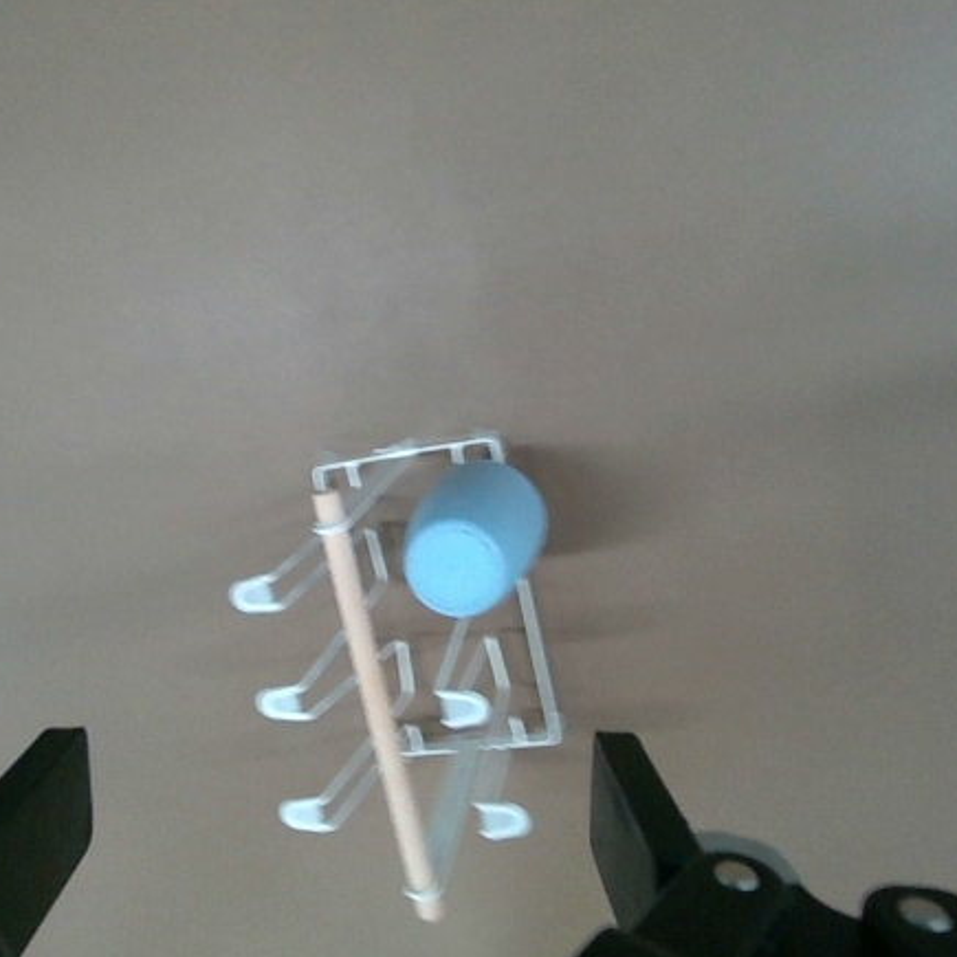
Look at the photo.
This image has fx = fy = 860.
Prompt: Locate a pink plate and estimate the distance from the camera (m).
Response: No pink plate in this image

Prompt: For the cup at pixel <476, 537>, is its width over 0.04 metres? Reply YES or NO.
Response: YES

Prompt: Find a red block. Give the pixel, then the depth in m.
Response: Not in the image

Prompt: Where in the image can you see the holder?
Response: <524, 738>

